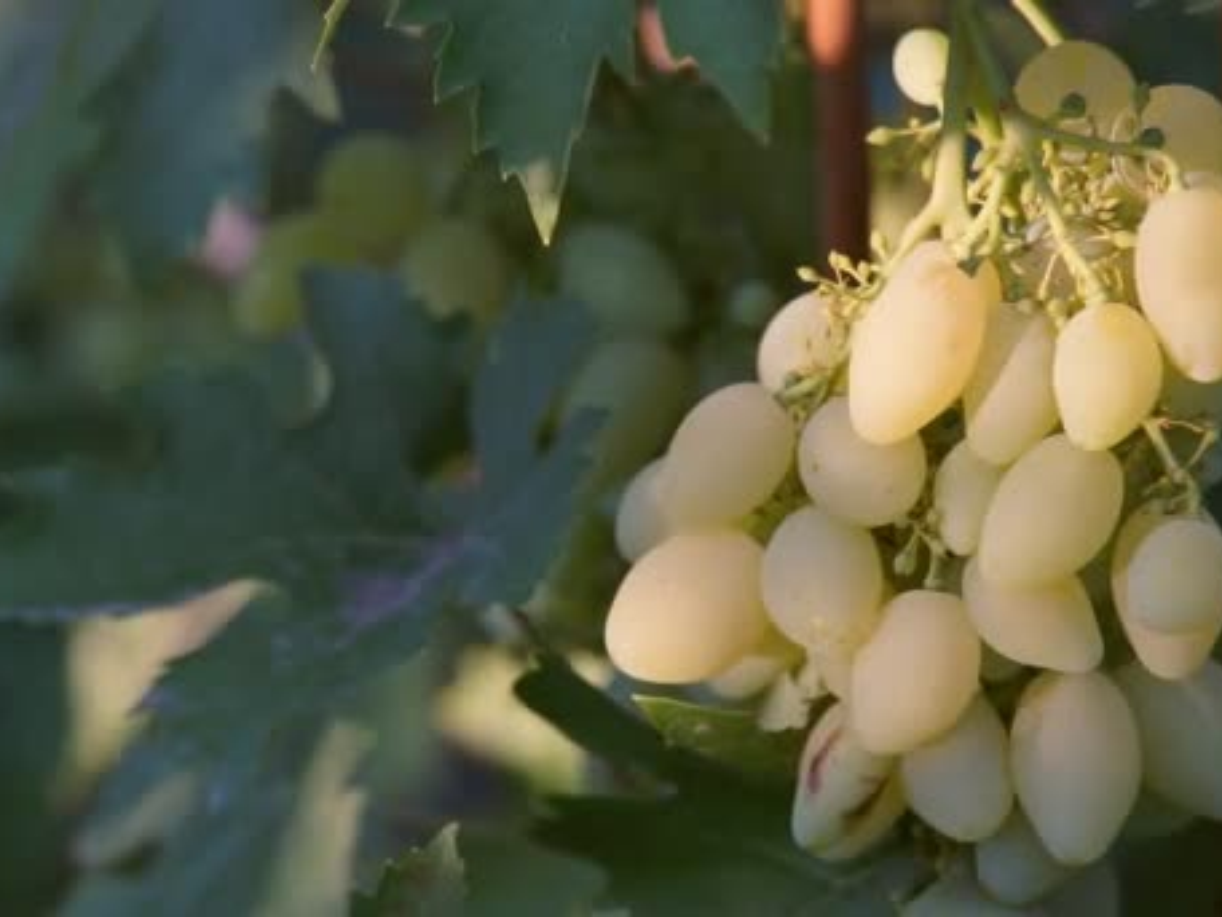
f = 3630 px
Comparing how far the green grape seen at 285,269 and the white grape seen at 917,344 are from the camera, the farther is the green grape.
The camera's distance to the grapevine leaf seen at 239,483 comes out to 596 millimeters.
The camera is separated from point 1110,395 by 451 millimeters.
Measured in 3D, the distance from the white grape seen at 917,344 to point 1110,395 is 25 millimeters.
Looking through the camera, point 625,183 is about 608 millimeters away.
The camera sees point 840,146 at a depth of 572 millimeters.
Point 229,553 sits 580 millimeters from the camera.
